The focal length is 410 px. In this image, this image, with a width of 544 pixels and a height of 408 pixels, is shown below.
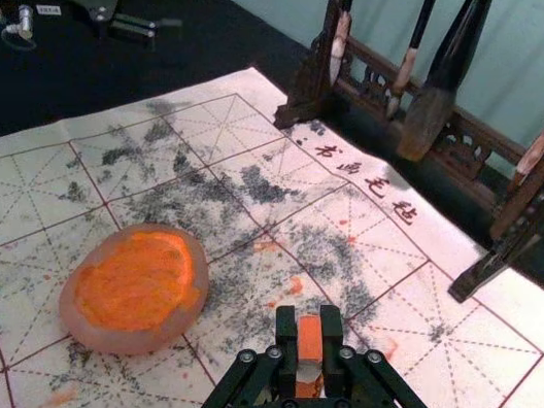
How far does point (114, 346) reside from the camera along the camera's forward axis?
0.258 meters

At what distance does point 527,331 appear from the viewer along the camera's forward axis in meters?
0.292

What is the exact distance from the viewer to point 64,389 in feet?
0.818

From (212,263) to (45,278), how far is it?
0.119 m

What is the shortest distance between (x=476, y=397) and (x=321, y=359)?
0.172 m

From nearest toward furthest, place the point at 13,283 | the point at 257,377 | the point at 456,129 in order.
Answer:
the point at 257,377
the point at 13,283
the point at 456,129

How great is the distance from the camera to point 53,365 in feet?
0.851

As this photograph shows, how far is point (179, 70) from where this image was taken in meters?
0.519

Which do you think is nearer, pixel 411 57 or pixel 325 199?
pixel 411 57

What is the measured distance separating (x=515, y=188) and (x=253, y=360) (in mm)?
235

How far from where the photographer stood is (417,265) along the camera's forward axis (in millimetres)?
328

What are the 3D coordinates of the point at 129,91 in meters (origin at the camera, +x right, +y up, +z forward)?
(-0.167, 0.133, 0.476)

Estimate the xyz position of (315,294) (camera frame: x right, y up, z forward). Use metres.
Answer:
(0.033, -0.066, 0.302)

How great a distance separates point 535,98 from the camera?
0.371m

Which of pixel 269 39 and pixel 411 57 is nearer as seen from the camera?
pixel 411 57

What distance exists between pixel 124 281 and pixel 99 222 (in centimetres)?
7.7

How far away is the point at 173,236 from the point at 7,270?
0.119 metres

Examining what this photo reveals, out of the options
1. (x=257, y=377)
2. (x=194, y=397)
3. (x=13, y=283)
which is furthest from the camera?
(x=13, y=283)

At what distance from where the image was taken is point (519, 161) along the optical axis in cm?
27.1

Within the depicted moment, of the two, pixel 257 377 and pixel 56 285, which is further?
pixel 56 285

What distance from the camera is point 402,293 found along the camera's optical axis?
1.015ft

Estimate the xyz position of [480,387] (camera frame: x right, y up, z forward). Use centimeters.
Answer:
(13.7, -12.1, 26.3)

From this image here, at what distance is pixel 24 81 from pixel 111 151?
0.562ft
